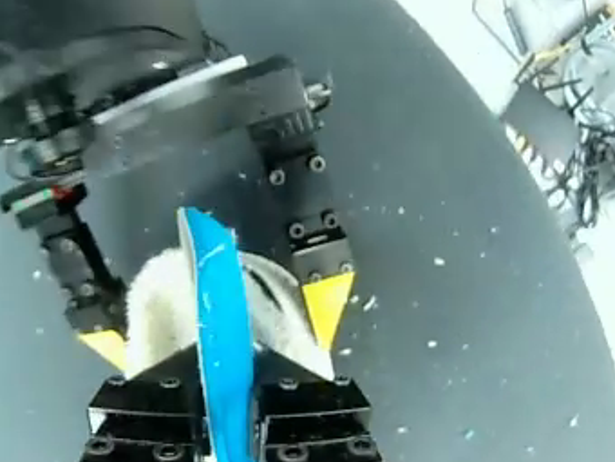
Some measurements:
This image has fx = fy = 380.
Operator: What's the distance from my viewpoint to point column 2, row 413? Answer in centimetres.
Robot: 19.0 cm
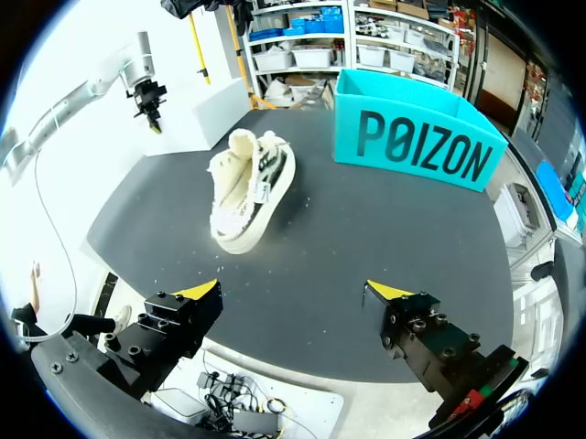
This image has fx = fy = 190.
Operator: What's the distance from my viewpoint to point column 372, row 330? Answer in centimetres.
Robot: 20.3 cm
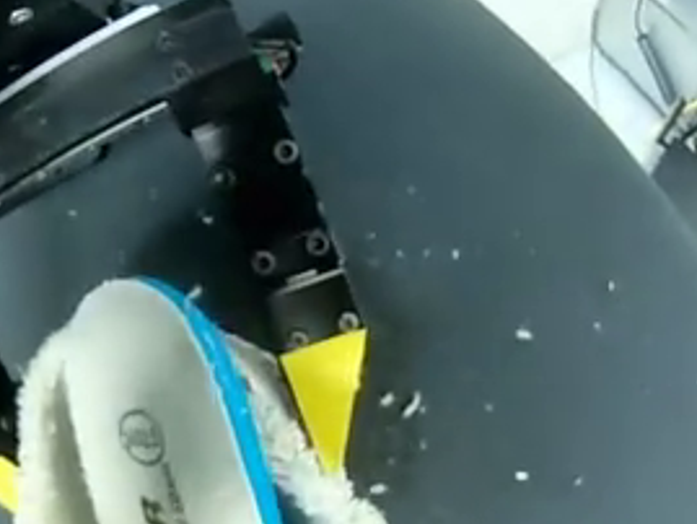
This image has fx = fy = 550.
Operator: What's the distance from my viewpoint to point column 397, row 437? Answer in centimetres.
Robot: 14.2 cm
